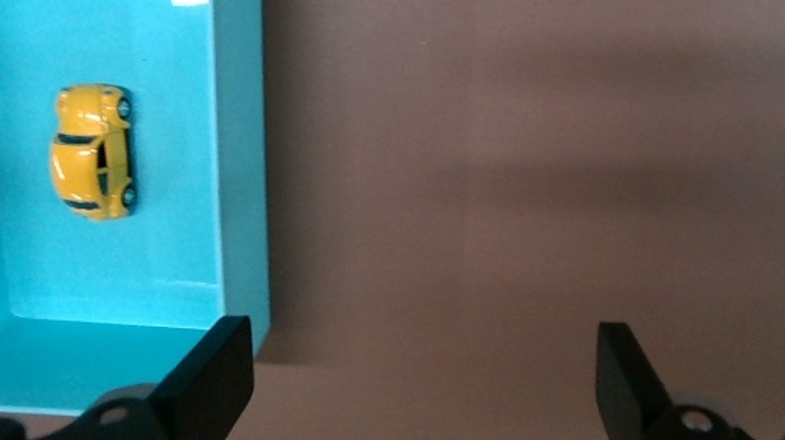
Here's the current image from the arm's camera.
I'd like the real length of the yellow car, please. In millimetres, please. 103 millimeters
